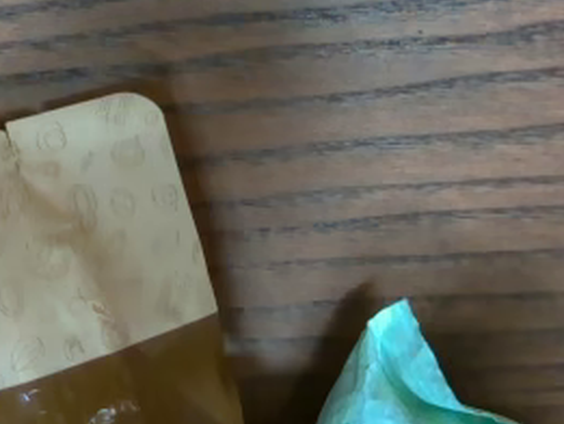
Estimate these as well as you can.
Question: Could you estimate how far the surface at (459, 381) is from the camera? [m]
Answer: 0.156 metres

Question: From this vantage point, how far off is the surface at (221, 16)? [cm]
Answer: 13.5 centimetres

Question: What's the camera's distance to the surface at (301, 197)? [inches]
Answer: 5.7 inches

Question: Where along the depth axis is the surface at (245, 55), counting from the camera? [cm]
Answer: 13.7 centimetres

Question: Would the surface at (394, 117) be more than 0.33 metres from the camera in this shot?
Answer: no

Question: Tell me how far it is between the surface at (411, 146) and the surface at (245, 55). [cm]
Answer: 3.8 centimetres

